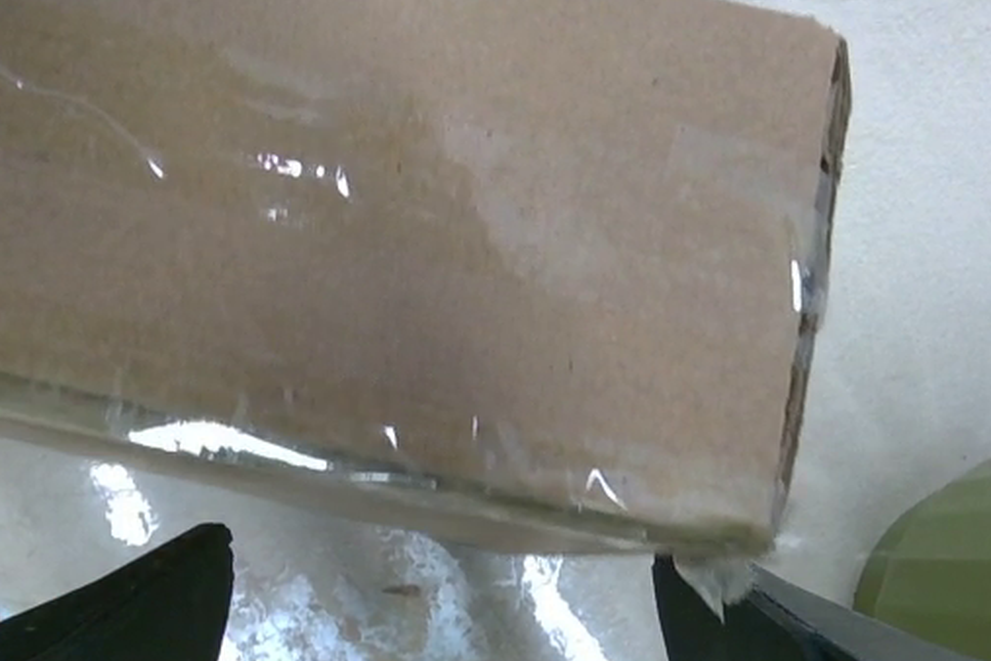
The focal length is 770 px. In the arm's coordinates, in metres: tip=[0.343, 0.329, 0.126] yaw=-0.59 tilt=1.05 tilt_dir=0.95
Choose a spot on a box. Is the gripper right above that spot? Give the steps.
Box: at (446, 251)
Going straight down, the gripper lands at: (440, 540)
Gap right in the image ≈ -0.003 m
Gap up in the image ≈ 0.026 m
Image right, in the arm's axes = (cos(yaw), sin(yaw)) = (cos(-0.59), sin(-0.59)) = (0.831, -0.556)
Image up, in the arm's axes = (-sin(yaw), cos(yaw)) = (0.556, 0.831)
Move = gap right × image right + gap up × image up = -0.003 × (0.831, -0.556) + 0.026 × (0.556, 0.831) = (0.012, 0.023) m
New position = tip + move = (0.343, 0.329) + (0.012, 0.023) = (0.355, 0.352) m
Length of the move = √(0.012² + 0.023²) = 0.026 m
Lined up (within 0.02 m)? 0.026 ≥ 0.02, so no
